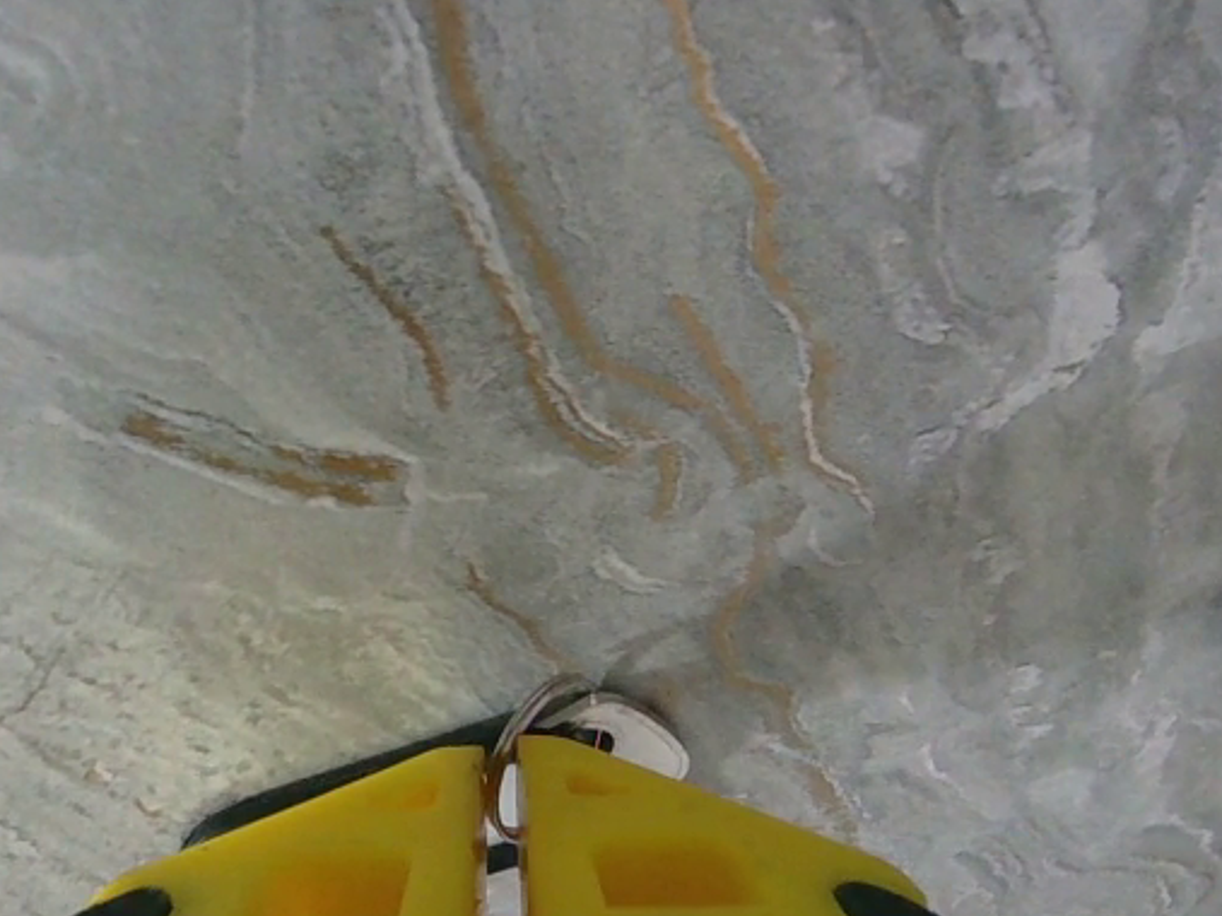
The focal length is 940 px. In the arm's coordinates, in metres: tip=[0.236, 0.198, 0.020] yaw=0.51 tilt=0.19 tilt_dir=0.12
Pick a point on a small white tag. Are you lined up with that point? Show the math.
Small white tag: at (637, 736)
Going straight down, the gripper lands at: (488, 726)
Gap right in the picture ≈ 0.017 m
Gap up in the picture ≈ -0.004 m
Picture right, in the arm's axes = (cos(yaw), sin(yaw)) = (cos(0.51), sin(0.51)) = (0.873, 0.488)
Picture up, in the arm's axes = (-sin(yaw), cos(yaw)) = (-0.488, 0.873)
Move = gap right × picture right + gap up × picture up = 0.017 × (0.873, 0.488) + (-0.004) × (-0.488, 0.873) = (0.017, 0.005) m
New position = tip + move = (0.236, 0.198) + (0.017, 0.005) = (0.253, 0.203) m
Length of the move = √(0.017² + 0.005²) = 0.018 m
Lined up (within 0.02 m)? 0.018 < 0.02, so yes
